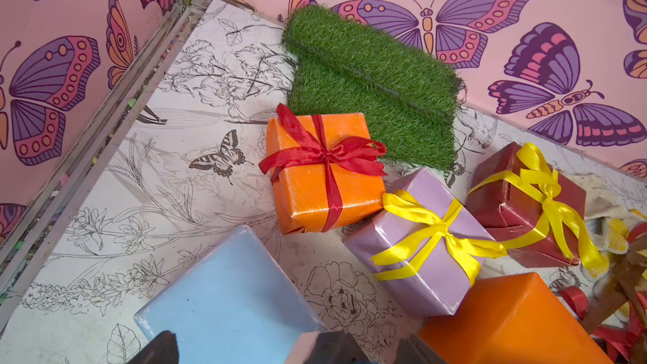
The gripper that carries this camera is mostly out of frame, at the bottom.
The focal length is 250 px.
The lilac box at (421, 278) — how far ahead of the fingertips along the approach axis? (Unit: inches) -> About 6.5 in
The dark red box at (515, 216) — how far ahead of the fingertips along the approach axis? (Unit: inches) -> About 10.0 in
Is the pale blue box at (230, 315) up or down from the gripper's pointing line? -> Down
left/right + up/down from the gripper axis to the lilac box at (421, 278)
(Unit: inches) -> Right 6.1 in, down 4.7 in
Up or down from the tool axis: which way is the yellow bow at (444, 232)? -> Down
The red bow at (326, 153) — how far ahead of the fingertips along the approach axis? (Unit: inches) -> About 9.9 in
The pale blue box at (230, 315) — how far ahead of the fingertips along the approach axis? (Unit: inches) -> About 4.3 in
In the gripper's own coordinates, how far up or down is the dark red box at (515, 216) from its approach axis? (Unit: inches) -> Down 3.6 in
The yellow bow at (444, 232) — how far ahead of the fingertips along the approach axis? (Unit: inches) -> About 7.9 in
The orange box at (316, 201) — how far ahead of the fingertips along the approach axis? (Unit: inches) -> About 8.2 in
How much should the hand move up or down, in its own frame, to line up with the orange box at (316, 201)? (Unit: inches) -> Down 1.8 in
